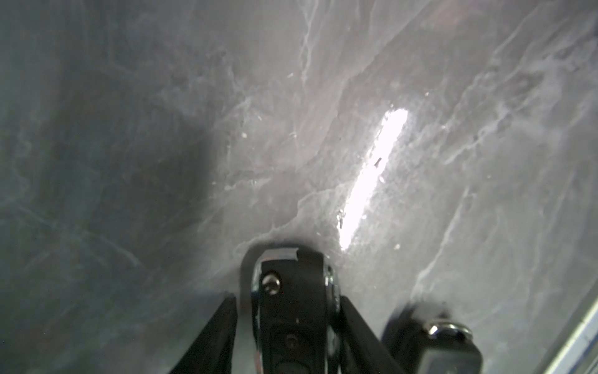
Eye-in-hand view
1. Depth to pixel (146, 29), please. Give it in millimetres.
about 77 millimetres
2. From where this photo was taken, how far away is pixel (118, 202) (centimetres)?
about 8.7 centimetres
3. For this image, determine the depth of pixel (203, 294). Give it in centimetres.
about 9.4 centimetres
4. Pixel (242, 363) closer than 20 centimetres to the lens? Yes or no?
yes
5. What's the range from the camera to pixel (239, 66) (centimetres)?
about 8.0 centimetres
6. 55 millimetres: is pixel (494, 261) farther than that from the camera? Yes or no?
yes
